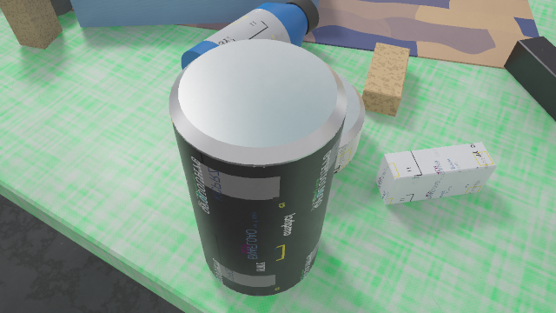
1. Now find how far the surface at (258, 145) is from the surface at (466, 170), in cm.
about 16.6 cm
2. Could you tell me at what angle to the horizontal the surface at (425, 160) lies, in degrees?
about 0°
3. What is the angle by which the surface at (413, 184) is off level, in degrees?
about 90°
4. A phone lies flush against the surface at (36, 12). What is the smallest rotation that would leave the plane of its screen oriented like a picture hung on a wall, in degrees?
about 0°
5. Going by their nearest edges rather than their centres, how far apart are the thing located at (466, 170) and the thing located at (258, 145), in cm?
about 4.9 cm
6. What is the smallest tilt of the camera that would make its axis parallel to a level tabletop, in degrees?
about 51°
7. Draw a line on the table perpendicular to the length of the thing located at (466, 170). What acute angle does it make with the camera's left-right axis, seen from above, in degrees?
about 79°
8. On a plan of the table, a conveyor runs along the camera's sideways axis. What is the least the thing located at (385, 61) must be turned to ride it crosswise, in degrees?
about 16°
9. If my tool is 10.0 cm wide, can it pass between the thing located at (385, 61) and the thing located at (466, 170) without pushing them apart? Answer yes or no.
no
